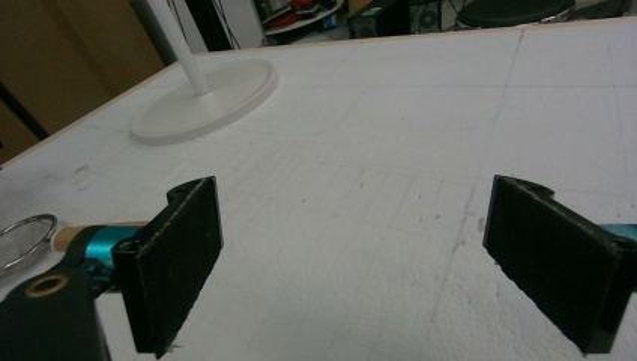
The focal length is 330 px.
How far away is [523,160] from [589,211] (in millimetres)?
51

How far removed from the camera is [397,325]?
0.510 feet

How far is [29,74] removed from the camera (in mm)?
1502

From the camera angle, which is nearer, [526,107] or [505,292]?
[505,292]

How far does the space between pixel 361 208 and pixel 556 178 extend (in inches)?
4.69

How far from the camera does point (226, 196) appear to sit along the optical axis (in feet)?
0.891

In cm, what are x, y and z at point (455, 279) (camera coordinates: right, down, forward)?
(7.0, 5.0, 16.5)

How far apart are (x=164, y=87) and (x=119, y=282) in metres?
0.576

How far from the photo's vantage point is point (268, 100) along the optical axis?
0.403 metres

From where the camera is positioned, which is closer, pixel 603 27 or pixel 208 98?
pixel 603 27

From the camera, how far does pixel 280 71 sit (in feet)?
1.543

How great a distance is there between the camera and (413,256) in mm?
182

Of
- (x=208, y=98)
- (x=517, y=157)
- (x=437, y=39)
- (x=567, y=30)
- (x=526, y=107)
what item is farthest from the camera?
(x=208, y=98)

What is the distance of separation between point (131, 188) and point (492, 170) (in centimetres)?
32.2

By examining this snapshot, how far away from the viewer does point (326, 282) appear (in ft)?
0.603

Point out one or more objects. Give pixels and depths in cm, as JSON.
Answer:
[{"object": "strainer", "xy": [26, 239], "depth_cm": 30.6}]

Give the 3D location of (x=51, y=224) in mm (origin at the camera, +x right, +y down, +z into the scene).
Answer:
(-253, 42, 308)

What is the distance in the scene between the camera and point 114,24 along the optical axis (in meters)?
1.764
